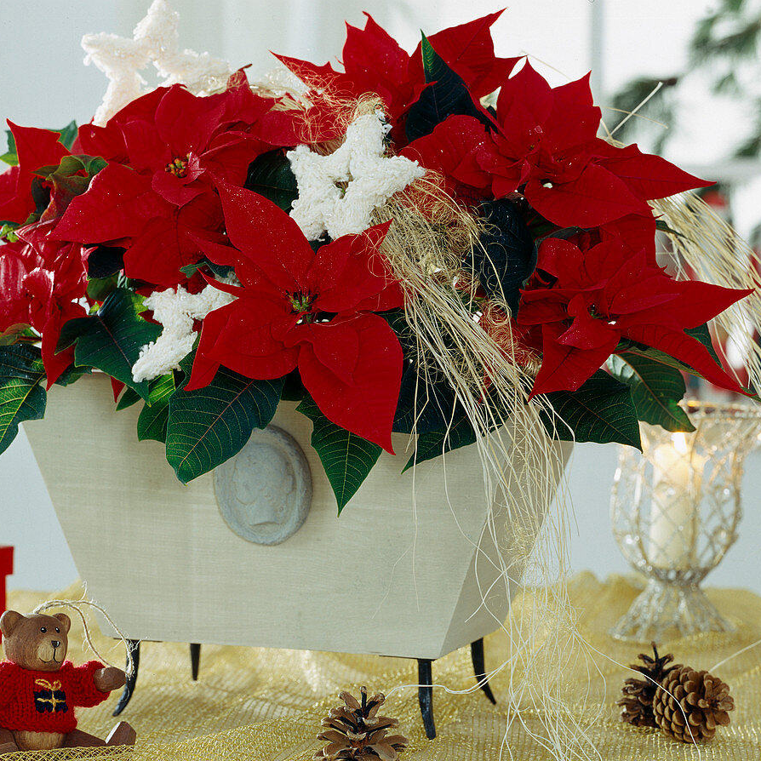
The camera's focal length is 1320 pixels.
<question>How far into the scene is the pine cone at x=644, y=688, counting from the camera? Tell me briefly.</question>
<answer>About 33.7 inches.</answer>
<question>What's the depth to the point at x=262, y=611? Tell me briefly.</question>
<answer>The camera is 32.4 inches from the point at x=262, y=611.</answer>
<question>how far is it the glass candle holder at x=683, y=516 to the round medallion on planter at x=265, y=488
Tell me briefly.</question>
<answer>About 16.5 inches.</answer>
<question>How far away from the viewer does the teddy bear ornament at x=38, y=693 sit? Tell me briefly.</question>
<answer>Close to 29.9 inches.</answer>
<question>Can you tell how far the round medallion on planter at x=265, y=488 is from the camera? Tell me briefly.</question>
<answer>About 31.1 inches.</answer>
